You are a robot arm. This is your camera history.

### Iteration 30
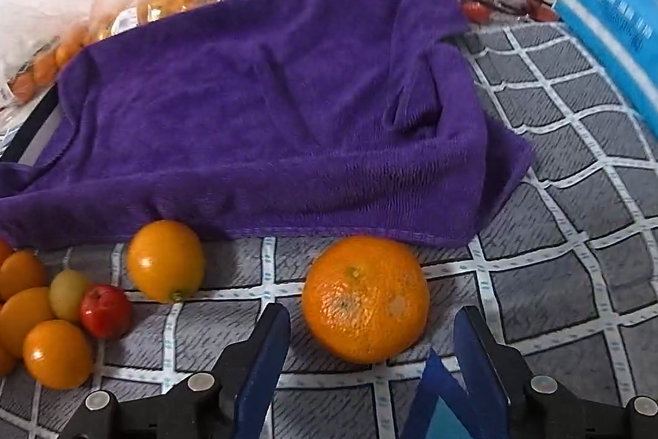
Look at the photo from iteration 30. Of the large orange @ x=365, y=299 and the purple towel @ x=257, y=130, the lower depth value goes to the large orange.

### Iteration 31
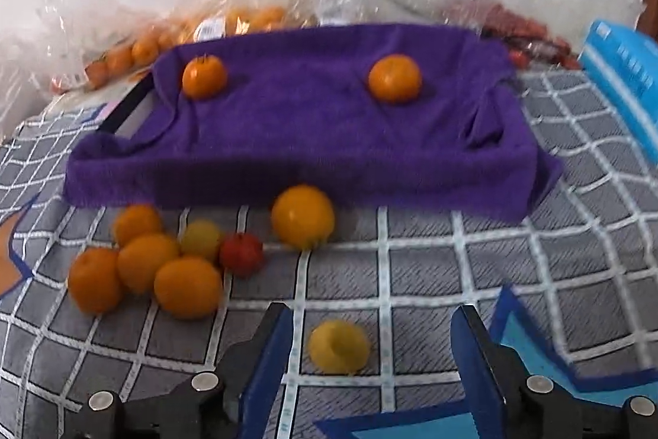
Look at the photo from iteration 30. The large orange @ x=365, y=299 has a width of 40 millimeters.
